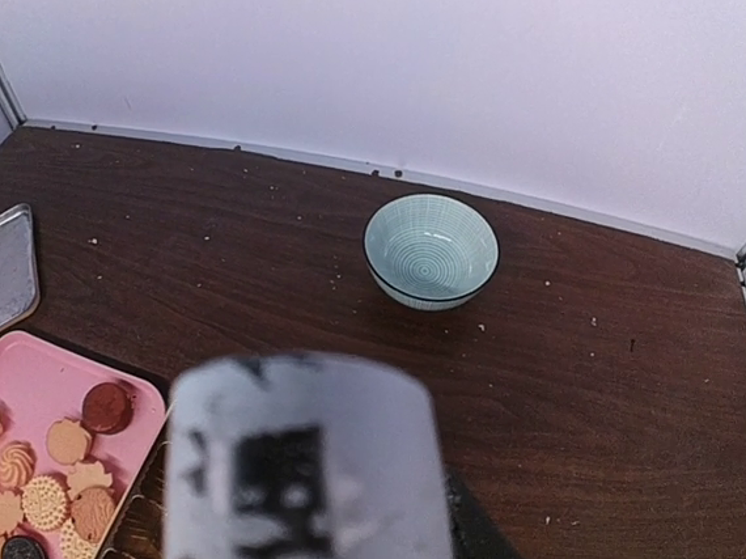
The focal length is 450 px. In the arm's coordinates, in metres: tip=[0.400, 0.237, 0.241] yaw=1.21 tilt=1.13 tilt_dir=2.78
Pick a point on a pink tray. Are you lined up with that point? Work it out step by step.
Pink tray: at (33, 381)
Where the gripper would land if it went straight down: (363, 540)
Offset right in the picture ≈ -0.303 m
Offset up in the picture ≈ 0.106 m
Picture right, in the arm's axes = (cos(yaw), sin(yaw)) = (cos(1.21), sin(1.21)) = (0.353, 0.936)
Picture up, in the arm's axes = (-sin(yaw), cos(yaw)) = (-0.936, 0.353)
Move = offset right * picture right + offset up * picture up = -0.303 * (0.353, 0.936) + 0.106 * (-0.936, 0.353) = (-0.206, -0.246) m
Target = tip + move = (0.400, 0.237) + (-0.206, -0.246) = (0.194, -0.009) m
Length of the move = sqrt((-0.206)^2 + (-0.246)^2) = 0.321 m
Lined up (within 0.02 m)? 0.321 >= 0.02, so no
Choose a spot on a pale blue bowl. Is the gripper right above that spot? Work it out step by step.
Pale blue bowl: at (431, 248)
Where the gripper would land if it went straight down: (363, 540)
Offset right in the picture ≈ 0.067 m
Offset up in the picture ≈ 0.239 m
Picture right, in the arm's axes = (cos(yaw), sin(yaw)) = (cos(1.21), sin(1.21)) = (0.353, 0.936)
Picture up, in the arm's axes = (-sin(yaw), cos(yaw)) = (-0.936, 0.353)
Move = offset right * picture right + offset up * picture up = 0.067 * (0.353, 0.936) + 0.239 * (-0.936, 0.353) = (-0.200, 0.147) m
Target = tip + move = (0.400, 0.237) + (-0.200, 0.147) = (0.200, 0.384) m
Length of the move = sqrt((-0.200)^2 + 0.147^2) = 0.248 m
Lined up (within 0.02 m)? 0.248 >= 0.02, so no
